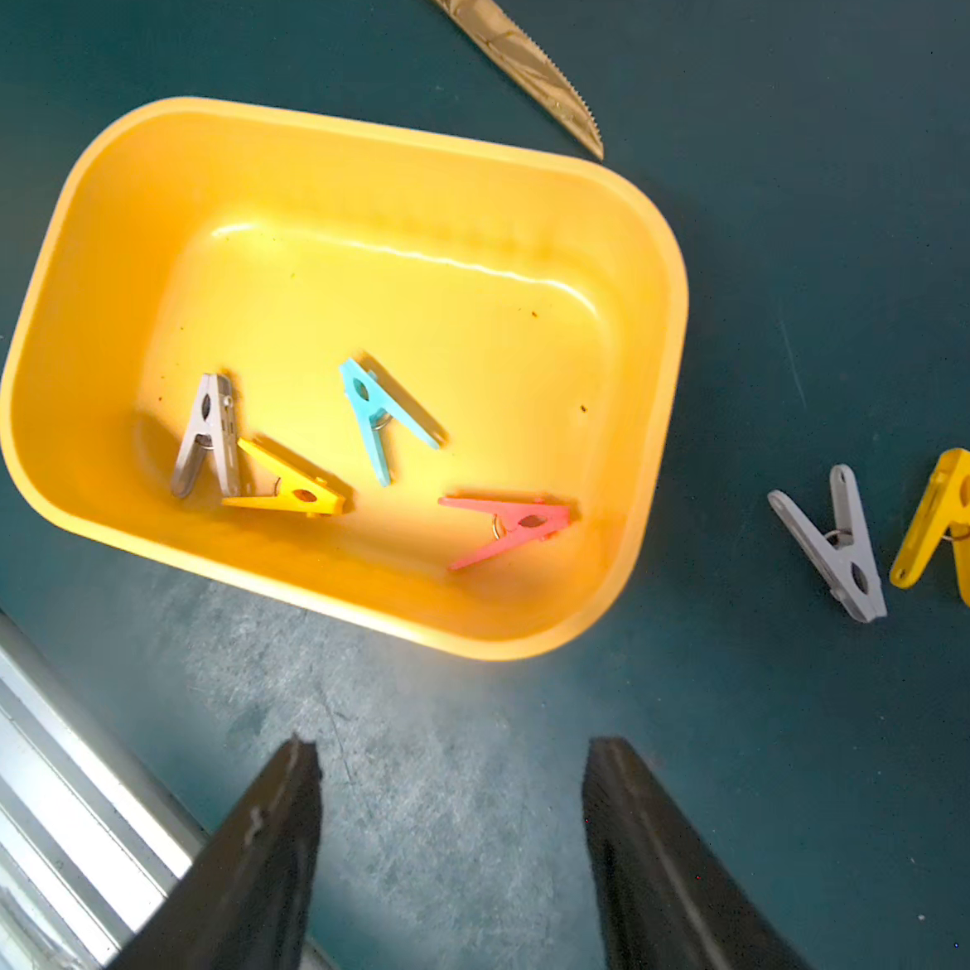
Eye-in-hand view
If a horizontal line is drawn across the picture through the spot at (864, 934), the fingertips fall above it.
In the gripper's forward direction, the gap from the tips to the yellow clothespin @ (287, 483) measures 16.3cm.
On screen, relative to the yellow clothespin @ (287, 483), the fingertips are lower.
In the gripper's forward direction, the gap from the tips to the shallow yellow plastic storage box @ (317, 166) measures 21.4cm.
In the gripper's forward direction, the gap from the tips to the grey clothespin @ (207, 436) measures 18.0cm.
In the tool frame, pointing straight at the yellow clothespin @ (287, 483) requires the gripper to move down.
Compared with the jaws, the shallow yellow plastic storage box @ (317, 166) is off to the left.
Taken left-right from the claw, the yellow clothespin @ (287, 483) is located 7.1cm to the left.
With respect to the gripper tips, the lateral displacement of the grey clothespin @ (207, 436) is 11.2cm to the left.
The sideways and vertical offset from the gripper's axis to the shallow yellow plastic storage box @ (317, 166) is 5.6cm to the left and 8.8cm up.
